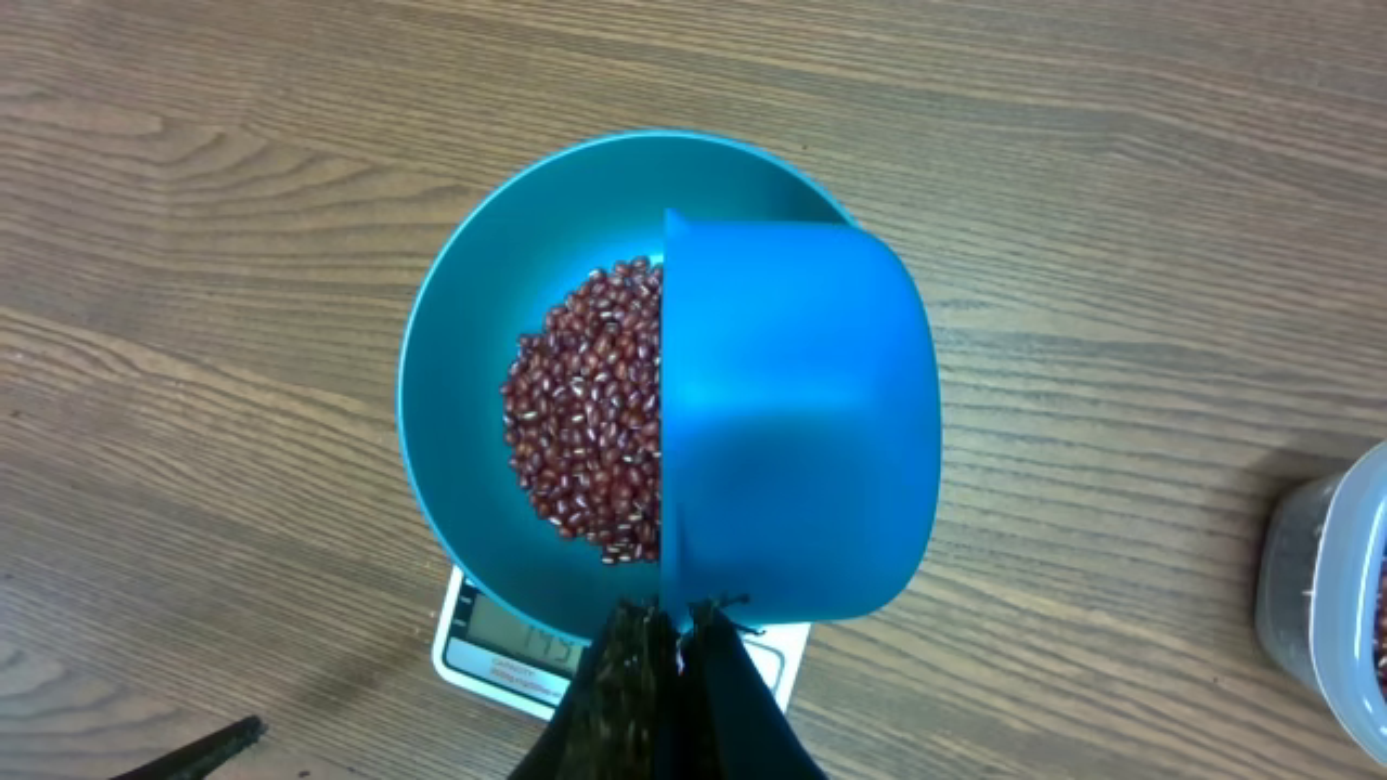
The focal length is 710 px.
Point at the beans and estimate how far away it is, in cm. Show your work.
Location: (586, 423)
Edge pixels: (580, 535), (583, 282)
Size in pixels = √((583 - 580)² + (535 - 282)²) = 253 px
True size ≈ 10.1 cm
Distance = focal length · true size / size in pixels = 710 · 10.1 / 253 = 28.3 cm
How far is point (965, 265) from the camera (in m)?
0.317
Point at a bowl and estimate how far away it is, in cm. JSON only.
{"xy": [454, 434], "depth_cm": 25.4}
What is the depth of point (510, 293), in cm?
27.2
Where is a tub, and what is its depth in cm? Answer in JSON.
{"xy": [1325, 586], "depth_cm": 22.4}
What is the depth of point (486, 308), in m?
0.266
